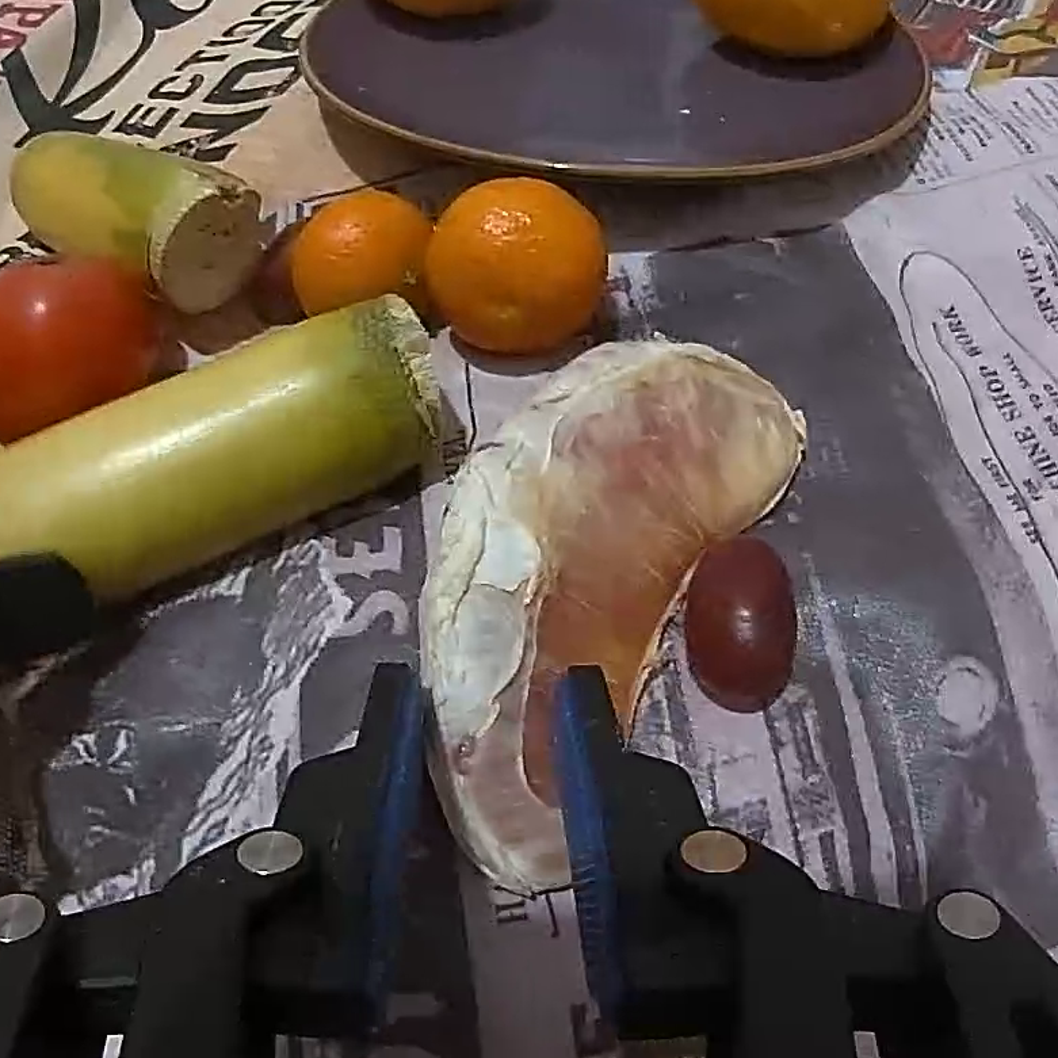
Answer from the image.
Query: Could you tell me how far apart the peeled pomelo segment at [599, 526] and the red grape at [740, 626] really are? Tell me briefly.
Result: The peeled pomelo segment at [599, 526] and the red grape at [740, 626] are 1.2 in apart.
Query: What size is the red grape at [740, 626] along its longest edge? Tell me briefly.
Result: A ruler laid along the red grape at [740, 626] would read about 1.2 in.
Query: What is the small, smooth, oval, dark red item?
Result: A red grape
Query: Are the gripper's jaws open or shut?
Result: The gripper's jaws are open.
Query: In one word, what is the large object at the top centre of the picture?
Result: Plate
